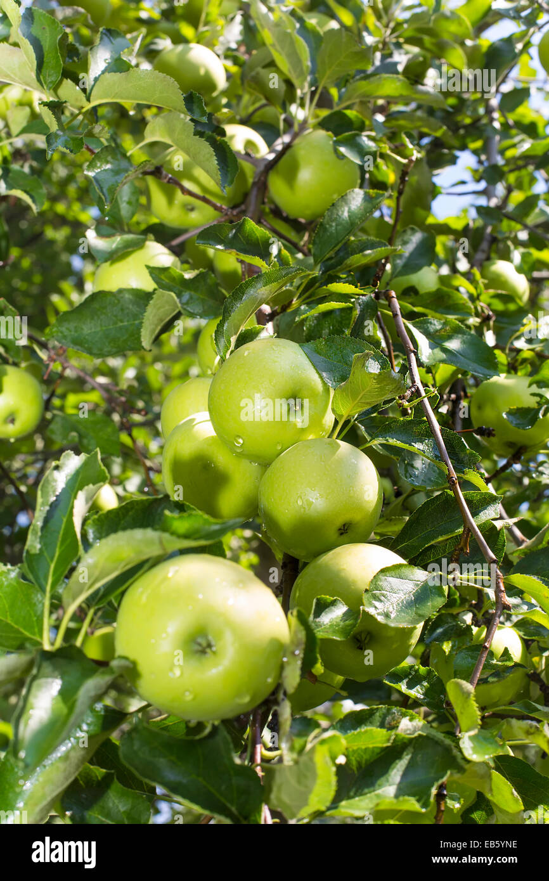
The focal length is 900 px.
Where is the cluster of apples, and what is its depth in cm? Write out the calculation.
Location: (284, 492)
Endpoints: (205, 327), (377, 674)
Apparent size = √((377 - 205)² + (674 - 327)²) = 387 px
Real size ≈ 22.3 cm
Distance from the camera = focal length × real size / apparent size = 900 × 22.3 / 387 = 51.9 cm
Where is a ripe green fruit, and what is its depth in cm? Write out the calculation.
Location: (202, 637)
Endpoints: (131, 586), (272, 688)
Apparent size = √((272 - 131)² + (688 - 586)²) = 174 px
Real size ≈ 7.8 cm
Distance from the camera = focal length × real size / apparent size = 900 × 7.8 / 174 = 40.3 cm
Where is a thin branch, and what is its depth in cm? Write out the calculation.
Location: (454, 486)
Endpoints: (393, 291), (475, 684)
Apparent size = √((475 - 393)² + (684 - 291)²) = 401 px
Real size ≈ 22.6 cm
Distance from the camera = focal length × real size / apparent size = 900 × 22.6 / 401 = 50.7 cm
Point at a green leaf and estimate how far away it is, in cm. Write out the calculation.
Location: (119, 559)
Endpoints: (63, 593), (202, 538)
Apparent size = √((202 - 63)² + (593 - 538)²) = 149 px
Real size ≈ 6.8 cm
Distance from the camera = focal length × real size / apparent size = 900 × 6.8 / 149 = 41.1 cm
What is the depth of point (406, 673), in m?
0.515
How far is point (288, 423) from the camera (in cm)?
52.3
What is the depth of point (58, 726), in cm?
38.2
